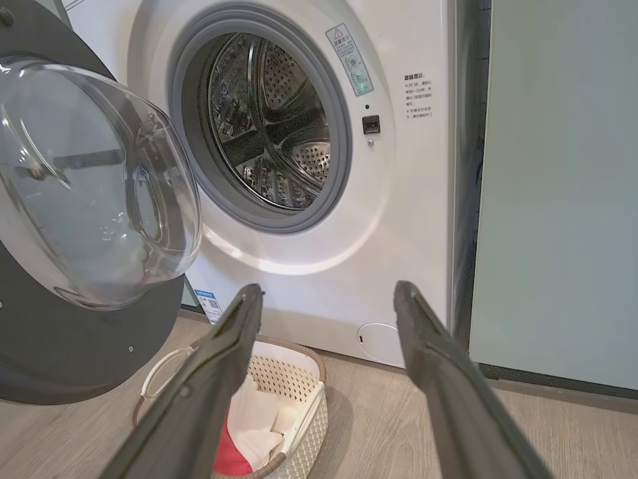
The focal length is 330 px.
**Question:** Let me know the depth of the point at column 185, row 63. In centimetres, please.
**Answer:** 49.0 cm.

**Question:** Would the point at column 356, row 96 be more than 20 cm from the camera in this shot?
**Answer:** Yep.

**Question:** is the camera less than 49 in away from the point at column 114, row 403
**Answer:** Yep.

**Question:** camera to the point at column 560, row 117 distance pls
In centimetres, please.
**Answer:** 32.1 cm.

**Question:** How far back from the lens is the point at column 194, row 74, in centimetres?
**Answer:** 51.8 cm.

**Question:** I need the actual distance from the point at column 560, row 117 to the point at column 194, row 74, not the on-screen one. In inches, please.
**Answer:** 20.0 in.

